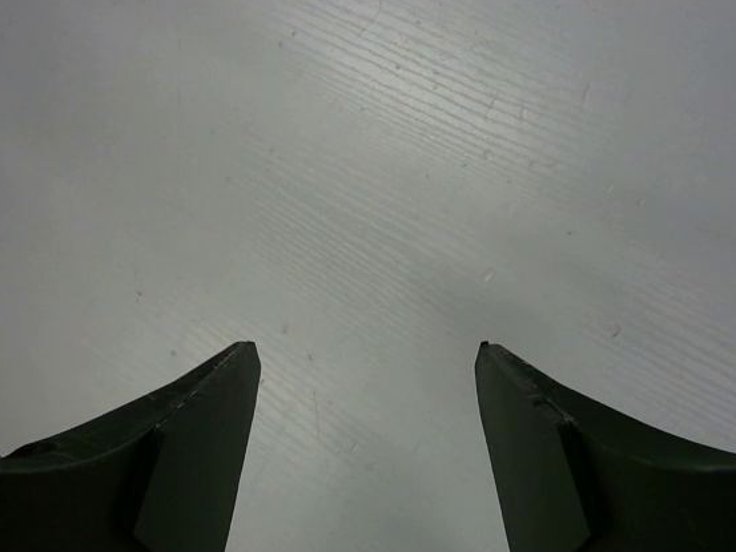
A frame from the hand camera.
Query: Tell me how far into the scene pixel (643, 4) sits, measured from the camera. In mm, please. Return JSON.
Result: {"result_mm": 205}
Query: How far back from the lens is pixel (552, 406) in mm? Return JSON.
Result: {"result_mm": 94}
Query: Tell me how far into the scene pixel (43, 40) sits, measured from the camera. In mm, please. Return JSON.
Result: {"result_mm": 281}
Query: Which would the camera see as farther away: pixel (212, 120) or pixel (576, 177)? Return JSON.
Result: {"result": "pixel (212, 120)"}
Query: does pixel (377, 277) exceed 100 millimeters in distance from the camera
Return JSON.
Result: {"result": true}
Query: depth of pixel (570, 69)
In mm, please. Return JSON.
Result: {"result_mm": 211}
